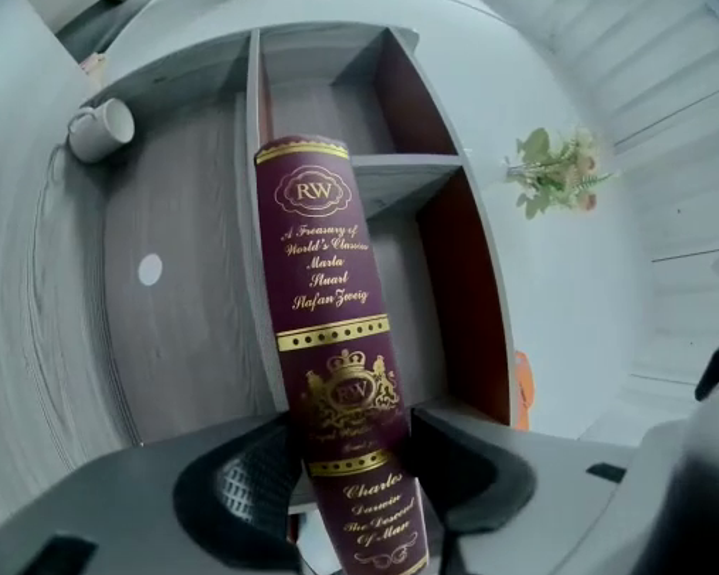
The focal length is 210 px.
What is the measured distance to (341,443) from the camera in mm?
68

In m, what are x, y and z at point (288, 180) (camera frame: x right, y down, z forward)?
(-0.029, -0.044, 0.081)

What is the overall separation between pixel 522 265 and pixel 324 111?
49.4 centimetres

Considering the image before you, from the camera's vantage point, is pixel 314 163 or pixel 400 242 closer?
pixel 314 163

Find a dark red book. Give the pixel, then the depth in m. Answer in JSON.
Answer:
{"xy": [331, 351], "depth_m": 0.073}

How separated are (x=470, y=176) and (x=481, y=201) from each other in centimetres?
3.1

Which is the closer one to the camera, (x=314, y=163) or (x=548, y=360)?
(x=314, y=163)

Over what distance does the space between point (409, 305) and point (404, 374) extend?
0.105 meters

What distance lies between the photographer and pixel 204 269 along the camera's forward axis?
268 millimetres

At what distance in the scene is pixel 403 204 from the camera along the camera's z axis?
28.6 centimetres

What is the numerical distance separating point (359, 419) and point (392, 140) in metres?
0.419

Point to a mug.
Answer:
(102, 126)

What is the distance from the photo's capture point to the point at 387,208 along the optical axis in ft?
0.955

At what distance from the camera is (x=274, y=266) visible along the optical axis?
0.079 m

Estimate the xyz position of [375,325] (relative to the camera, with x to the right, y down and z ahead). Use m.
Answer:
(0.006, 0.015, 0.082)

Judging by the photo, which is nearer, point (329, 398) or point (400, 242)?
point (329, 398)

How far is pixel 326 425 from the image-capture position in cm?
6.9

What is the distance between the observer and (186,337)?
251 millimetres

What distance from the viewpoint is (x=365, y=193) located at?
241mm
